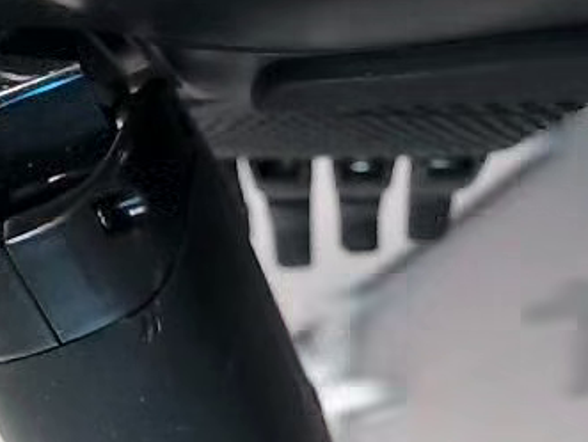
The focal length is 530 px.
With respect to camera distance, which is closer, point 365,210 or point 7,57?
point 7,57

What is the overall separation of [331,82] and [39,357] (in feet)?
0.158

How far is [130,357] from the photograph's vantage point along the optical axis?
0.064 m

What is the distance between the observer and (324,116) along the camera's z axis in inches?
3.13

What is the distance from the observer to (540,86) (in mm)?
69

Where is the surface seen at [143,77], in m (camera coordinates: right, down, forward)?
(-0.018, -0.016, 0.067)

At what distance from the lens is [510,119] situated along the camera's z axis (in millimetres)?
80

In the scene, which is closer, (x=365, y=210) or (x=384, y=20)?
(x=384, y=20)

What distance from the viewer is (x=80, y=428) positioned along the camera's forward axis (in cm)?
6.7

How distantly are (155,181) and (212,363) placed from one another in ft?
0.079

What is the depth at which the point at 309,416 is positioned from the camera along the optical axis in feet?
0.274

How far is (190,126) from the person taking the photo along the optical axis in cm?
7.0

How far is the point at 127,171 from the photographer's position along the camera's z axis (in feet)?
0.207

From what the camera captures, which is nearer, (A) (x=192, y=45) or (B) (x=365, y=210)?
(A) (x=192, y=45)

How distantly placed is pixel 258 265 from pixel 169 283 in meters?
0.017

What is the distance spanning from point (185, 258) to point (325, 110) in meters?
0.029

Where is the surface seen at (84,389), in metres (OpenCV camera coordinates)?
(-0.026, 0.021, 0.065)

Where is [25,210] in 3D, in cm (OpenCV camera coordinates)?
(-3.1, -0.1, 6.3)

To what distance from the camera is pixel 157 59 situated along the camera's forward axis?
0.065m
